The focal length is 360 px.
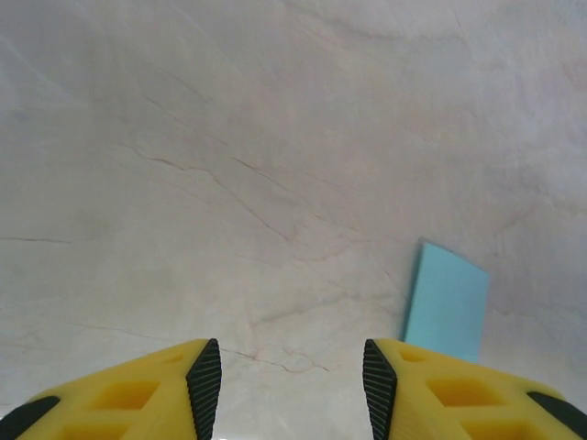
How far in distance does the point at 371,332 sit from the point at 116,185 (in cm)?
17.6

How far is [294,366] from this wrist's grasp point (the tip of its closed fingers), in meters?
0.123

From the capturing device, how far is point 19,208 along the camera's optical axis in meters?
0.145

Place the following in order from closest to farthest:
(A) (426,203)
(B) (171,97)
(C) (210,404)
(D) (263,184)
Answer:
1. (C) (210,404)
2. (B) (171,97)
3. (D) (263,184)
4. (A) (426,203)

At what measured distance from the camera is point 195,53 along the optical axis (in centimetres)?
18.4

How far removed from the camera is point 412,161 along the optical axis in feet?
0.860

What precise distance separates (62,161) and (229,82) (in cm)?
9.1

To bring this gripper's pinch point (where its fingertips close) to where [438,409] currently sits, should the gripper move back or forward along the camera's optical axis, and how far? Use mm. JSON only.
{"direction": "back", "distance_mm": 34}

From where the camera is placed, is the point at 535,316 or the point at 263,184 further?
the point at 535,316

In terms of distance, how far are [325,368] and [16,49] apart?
22.0 centimetres

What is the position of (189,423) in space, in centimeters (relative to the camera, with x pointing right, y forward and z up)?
(-1.9, 6.9, -3.9)

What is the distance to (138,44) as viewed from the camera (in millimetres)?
171

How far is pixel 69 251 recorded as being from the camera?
153mm

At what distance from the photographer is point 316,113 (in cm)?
22.1

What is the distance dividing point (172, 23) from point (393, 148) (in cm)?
15.9

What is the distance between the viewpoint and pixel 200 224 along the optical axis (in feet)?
0.598

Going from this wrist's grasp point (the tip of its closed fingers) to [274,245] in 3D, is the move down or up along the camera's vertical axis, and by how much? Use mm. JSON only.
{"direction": "up", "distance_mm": 22}

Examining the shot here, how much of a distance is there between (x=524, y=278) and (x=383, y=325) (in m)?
0.181

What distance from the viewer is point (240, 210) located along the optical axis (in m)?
0.193

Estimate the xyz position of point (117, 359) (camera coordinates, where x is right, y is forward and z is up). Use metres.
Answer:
(-0.077, 0.161, -0.062)

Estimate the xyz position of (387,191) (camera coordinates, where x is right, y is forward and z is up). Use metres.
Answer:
(0.068, 0.248, 0.021)

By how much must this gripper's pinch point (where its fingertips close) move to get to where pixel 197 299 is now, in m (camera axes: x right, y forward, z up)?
(-0.046, 0.087, -0.004)

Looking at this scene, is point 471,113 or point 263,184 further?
point 471,113

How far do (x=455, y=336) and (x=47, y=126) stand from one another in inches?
11.66

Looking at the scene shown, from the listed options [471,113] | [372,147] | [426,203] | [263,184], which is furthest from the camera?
[471,113]

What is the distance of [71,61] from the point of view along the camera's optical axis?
0.156 metres

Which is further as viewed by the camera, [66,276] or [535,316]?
[535,316]
